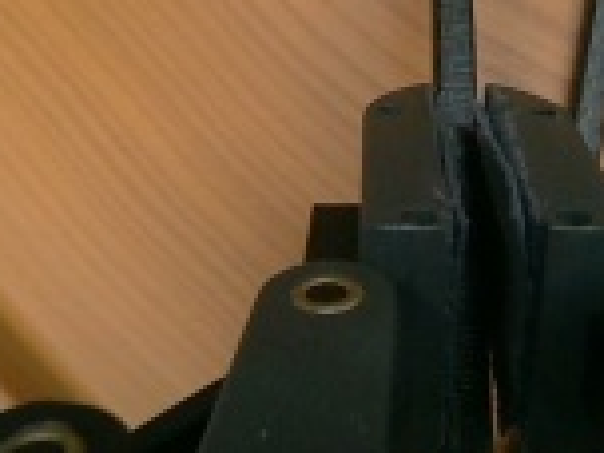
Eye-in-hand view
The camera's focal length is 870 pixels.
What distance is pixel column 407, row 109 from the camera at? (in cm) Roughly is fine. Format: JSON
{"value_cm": 10}

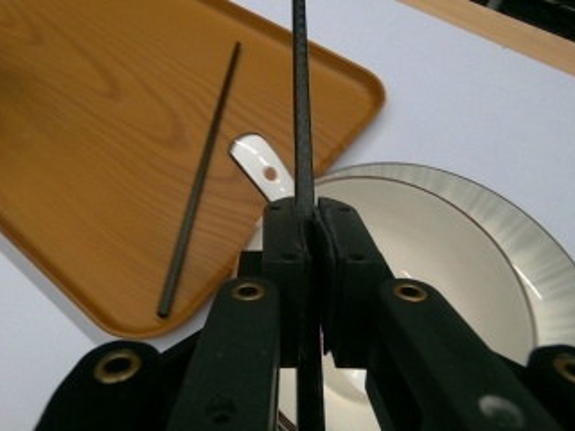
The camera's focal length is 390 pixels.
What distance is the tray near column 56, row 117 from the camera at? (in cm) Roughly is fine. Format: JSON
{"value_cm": 28}

